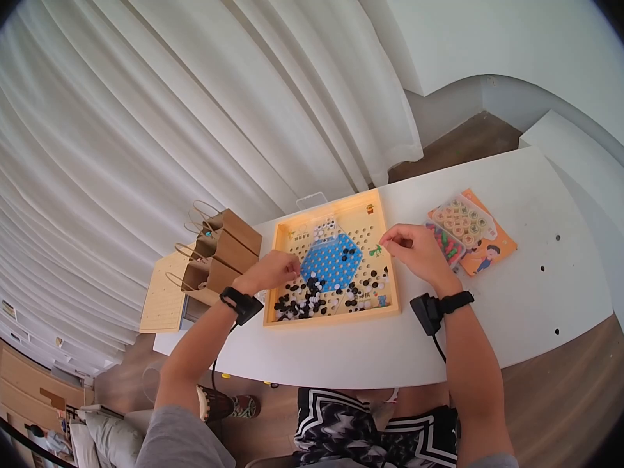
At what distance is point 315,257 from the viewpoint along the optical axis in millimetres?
588

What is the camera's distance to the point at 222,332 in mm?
401

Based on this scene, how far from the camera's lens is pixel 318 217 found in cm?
63.9

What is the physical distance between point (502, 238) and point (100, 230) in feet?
5.10

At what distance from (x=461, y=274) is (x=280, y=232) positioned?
1.579 ft

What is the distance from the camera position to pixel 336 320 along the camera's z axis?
0.47 meters

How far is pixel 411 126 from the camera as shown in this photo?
3.161ft

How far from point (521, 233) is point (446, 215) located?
0.588 ft

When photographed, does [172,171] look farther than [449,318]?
Yes

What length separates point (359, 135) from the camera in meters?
0.99

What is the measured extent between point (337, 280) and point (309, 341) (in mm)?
151

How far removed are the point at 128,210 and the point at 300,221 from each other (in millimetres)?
880

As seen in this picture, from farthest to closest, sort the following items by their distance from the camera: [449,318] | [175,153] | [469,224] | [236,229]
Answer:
[175,153] → [236,229] → [469,224] → [449,318]

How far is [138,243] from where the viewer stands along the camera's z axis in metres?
1.00

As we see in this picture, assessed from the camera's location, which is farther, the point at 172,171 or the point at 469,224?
the point at 172,171

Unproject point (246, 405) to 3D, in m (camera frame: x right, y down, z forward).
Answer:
(-0.326, 0.877, 0.956)

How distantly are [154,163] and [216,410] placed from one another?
3.622ft

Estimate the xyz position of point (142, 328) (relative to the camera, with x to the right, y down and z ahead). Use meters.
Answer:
(-0.557, 0.319, 0.600)

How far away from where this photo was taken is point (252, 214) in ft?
3.61

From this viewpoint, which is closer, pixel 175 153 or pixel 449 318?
pixel 449 318

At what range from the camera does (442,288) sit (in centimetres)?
32.8

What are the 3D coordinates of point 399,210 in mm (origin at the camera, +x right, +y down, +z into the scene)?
(223, -58, 581)

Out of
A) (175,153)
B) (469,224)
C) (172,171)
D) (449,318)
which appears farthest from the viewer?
(172,171)
